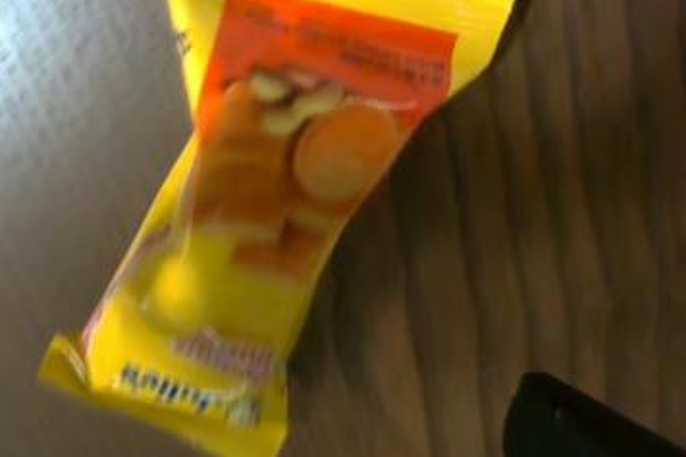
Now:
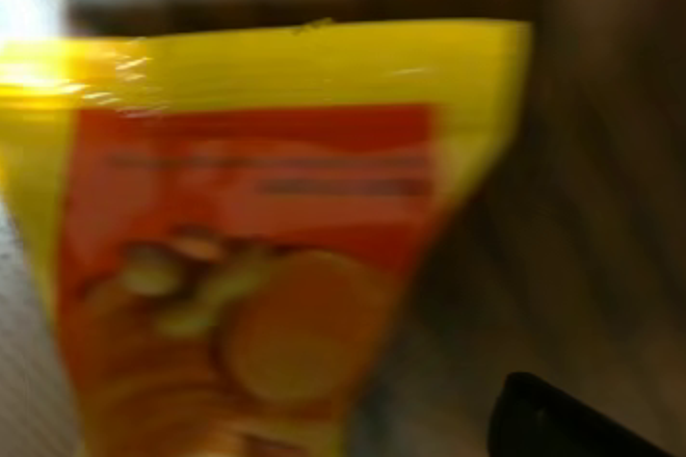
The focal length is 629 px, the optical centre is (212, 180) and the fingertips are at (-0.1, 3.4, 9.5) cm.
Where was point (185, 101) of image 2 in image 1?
out of view
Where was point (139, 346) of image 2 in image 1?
[248, 131]
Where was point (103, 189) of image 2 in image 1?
[242, 29]
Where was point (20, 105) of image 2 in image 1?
out of view
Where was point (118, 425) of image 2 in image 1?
[221, 181]
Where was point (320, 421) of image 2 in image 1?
[337, 217]
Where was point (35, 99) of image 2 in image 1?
out of view
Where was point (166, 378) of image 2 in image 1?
[256, 159]
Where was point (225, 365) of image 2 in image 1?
[292, 161]
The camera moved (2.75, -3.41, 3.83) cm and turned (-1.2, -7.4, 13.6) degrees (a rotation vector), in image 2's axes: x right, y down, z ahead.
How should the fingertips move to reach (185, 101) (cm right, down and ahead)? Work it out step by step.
Same point in image 1: out of view, so can't triangulate
Depth ≈ 7.7 cm
Right of the camera = (x - centre x) · depth / focal length = (185 - 212) · 7.7 / 629 = -0.3 cm
Down from the camera = (y - centre y) · depth / focal length = (101 - 180) · 7.7 / 629 = -1.0 cm
Offset = (right, down, depth) - fingertips = (-0.3, -1.0, 7.7) - (-0.1, 3.4, 9.5) = (-0.2, -4.4, -1.8) cm
Between the fingers? no
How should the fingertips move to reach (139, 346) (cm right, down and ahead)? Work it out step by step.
Same point in image 1: (248, 131)
Lens distortion: small
Without the rotation = (248, 131) rotated by (1.2, 7.4, -13.6) degrees = (316, 100)
Parallax in y = 100 - 346 = -246 px
Pixels from centre = 100 - 180 = -80 px
Depth = (focal length · move down - pixels from centre · move ahead) / parallax = (629 · (-3.41) - (-80) · 3.83) / (-246) = (-2144.89 - (-306.4)) / (-246) = -1838.49 / (-246) = 7.5 cm
Right of the camera = (x - centre x) · depth / focal length = (139 - 212) · 7.5 / 629 = -0.9 cm
Down from the camera = (y - centre y) · depth / focal length = (346 - 180) · 7.5 / 629 = 2.0 cm
Offset = (right, down, depth) - fingertips = (-0.9, 2.0, 7.5) - (-0.1, 3.4, 9.5) = (-0.8, -1.4, -2.0) cm
Between the fingers? no
